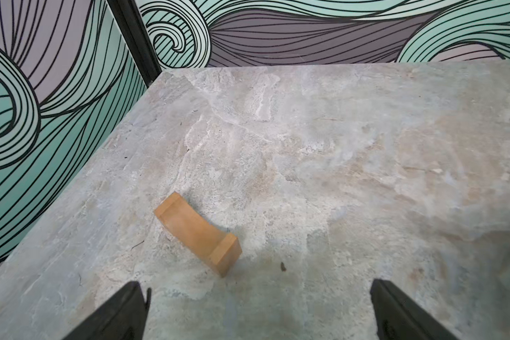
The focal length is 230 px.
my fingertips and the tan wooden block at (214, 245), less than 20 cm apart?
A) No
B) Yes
B
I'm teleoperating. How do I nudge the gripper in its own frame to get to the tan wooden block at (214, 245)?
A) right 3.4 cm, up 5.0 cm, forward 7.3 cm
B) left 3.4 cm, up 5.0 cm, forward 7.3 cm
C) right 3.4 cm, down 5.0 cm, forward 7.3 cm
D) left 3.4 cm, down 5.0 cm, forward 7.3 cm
D
